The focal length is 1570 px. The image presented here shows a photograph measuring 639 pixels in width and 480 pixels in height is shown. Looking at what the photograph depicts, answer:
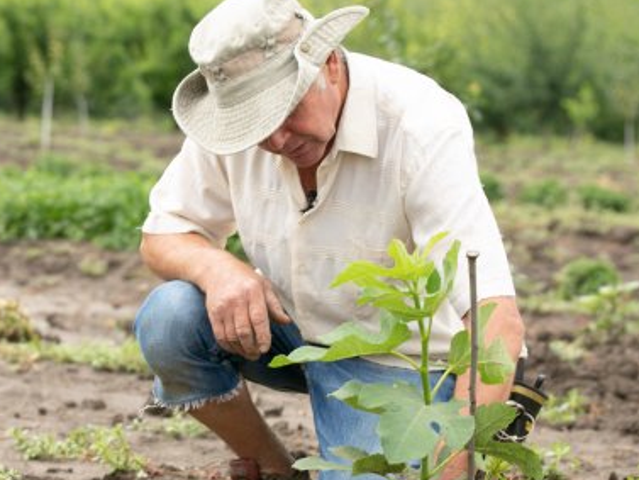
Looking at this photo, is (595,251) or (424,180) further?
(595,251)

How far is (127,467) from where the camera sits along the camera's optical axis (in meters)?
5.18

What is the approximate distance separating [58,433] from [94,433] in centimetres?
28

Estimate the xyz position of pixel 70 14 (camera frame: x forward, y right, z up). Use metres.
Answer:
(23.93, -3.81, 3.44)

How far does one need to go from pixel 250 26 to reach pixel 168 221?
913 mm

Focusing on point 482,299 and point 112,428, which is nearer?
point 482,299

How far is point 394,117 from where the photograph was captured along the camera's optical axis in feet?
13.5

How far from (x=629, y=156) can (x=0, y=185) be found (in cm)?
1153

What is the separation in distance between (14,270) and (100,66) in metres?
15.2

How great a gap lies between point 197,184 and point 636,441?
8.30 ft

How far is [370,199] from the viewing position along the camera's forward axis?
418cm

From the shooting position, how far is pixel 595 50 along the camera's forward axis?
24491mm

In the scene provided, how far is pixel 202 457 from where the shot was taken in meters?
5.59

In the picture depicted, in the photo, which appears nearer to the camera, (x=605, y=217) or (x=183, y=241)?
(x=183, y=241)

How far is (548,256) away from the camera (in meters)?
11.1

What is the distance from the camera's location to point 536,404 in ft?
13.5

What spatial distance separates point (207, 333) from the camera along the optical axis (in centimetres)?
445

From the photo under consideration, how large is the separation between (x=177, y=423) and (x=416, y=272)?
275 cm

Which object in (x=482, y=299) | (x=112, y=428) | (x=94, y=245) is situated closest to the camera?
(x=482, y=299)

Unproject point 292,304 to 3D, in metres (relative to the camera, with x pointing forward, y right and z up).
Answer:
(4.44, -0.08, -0.18)

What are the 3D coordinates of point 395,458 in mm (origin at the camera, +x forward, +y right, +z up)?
(3225, 157, -451)

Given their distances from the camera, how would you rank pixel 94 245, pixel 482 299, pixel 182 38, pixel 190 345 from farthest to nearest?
pixel 182 38
pixel 94 245
pixel 190 345
pixel 482 299

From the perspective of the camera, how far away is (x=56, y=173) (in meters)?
14.0
